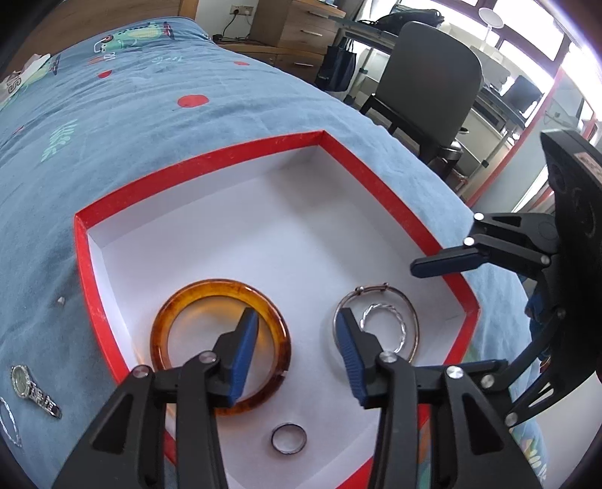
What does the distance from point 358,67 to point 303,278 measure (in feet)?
5.911

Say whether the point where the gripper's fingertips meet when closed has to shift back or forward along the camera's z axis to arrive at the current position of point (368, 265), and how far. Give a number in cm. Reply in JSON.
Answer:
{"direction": "forward", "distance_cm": 3.8}

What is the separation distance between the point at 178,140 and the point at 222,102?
0.374ft

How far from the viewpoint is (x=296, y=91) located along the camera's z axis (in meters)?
0.334

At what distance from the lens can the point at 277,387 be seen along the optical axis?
0.103m

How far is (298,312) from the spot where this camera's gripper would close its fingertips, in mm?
6

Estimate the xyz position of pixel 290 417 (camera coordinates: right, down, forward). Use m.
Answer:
(-0.004, 0.090, 0.103)

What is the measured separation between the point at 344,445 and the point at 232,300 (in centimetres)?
11.3

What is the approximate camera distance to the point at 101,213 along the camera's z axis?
0.098 metres

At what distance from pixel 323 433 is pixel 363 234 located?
148mm

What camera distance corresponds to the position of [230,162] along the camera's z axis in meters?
0.149

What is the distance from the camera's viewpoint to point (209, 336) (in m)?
0.114

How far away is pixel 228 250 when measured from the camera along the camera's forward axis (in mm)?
143

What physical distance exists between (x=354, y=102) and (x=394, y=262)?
5.910 feet

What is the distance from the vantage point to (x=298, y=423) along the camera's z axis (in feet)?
0.335

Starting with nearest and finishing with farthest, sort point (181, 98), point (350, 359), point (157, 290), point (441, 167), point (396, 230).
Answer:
1. point (350, 359)
2. point (157, 290)
3. point (396, 230)
4. point (181, 98)
5. point (441, 167)

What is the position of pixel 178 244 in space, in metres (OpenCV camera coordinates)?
(-0.076, -0.005, 0.133)

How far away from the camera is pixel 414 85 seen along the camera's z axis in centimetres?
64.2

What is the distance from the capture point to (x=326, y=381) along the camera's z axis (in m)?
0.119

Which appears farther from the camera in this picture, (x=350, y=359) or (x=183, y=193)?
(x=183, y=193)

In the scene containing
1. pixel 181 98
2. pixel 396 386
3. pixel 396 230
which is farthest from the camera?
pixel 181 98

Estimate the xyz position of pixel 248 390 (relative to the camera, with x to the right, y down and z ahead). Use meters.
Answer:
(-0.026, 0.072, 0.104)

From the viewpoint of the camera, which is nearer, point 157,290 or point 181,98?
point 157,290

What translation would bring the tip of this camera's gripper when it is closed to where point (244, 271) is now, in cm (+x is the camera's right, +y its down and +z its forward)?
(-3.3, -2.3, 0.9)

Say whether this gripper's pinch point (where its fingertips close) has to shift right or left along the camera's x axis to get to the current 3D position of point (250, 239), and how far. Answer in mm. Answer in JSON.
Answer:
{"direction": "left", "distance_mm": 31}

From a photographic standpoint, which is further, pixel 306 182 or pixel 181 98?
pixel 181 98

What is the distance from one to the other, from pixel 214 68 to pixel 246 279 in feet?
1.581
